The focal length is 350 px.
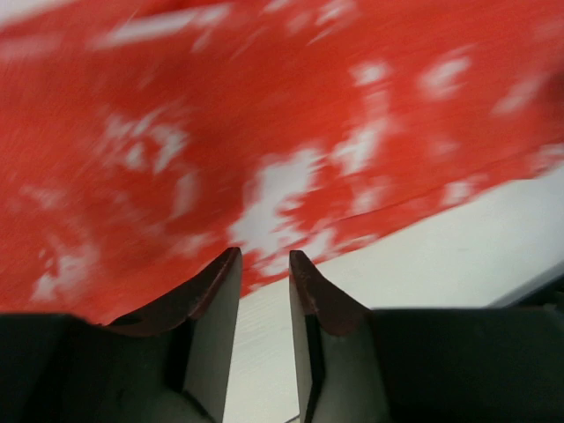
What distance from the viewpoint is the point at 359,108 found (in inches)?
8.05

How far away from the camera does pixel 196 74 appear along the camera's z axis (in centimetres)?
16.5

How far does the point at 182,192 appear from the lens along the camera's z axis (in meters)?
0.186

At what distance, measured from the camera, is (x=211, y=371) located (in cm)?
8.7

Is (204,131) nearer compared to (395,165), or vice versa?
(204,131)

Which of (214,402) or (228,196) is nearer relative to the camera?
(214,402)

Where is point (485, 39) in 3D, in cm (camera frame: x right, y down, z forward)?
(12.7, -10.9, 20.8)

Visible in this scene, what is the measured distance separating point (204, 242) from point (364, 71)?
135 mm

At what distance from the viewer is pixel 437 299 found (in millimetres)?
336

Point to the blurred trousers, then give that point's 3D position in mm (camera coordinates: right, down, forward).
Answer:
(264, 132), at (-8, -47, 190)

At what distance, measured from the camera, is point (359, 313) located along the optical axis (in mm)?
78

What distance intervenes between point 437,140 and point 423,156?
0.047ft

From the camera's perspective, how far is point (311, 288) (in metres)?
0.097

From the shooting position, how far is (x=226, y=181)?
0.634ft

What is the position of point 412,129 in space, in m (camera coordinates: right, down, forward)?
(0.088, -0.058, 0.225)

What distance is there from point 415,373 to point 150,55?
17.0cm

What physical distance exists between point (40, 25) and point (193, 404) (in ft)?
0.519

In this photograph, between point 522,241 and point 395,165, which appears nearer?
point 395,165
